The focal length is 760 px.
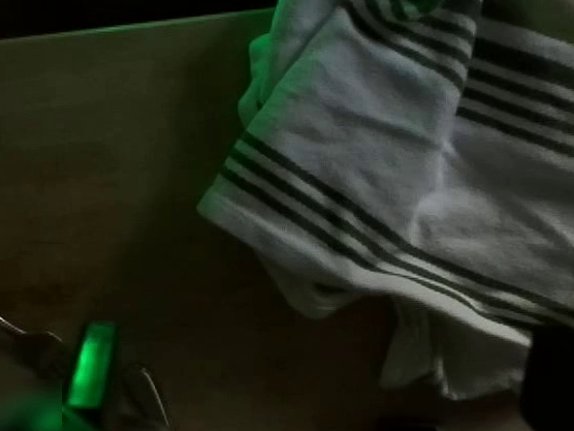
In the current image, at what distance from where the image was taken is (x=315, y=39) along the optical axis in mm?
449

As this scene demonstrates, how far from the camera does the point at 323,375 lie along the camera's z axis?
53.2 centimetres

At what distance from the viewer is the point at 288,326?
1.712ft

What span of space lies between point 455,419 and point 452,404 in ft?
0.039

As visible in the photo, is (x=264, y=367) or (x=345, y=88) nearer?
(x=345, y=88)

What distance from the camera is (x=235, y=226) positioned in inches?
17.81

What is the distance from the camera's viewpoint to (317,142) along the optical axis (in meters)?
0.449

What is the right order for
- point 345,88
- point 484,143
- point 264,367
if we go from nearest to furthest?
point 345,88, point 484,143, point 264,367

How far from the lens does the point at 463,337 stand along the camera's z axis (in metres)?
0.493

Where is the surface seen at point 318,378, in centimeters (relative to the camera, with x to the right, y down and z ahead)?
(2.1, 11.4, 53.1)

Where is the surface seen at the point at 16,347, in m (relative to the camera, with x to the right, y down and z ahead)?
(-0.185, 0.090, 0.496)

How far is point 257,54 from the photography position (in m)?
0.470

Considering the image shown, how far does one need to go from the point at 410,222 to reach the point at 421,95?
7.5 centimetres

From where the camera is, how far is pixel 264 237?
0.451m

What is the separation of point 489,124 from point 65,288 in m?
0.288

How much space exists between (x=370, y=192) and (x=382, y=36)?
0.290 ft

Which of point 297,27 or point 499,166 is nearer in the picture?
point 297,27

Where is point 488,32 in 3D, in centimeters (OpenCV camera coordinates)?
(11.5, -10.5, 47.1)

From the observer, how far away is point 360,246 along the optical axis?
46.0cm

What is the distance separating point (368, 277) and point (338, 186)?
57mm

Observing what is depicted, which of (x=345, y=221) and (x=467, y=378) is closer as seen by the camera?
(x=345, y=221)

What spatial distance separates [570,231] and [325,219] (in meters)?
0.152

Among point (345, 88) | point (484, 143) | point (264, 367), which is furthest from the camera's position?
point (264, 367)
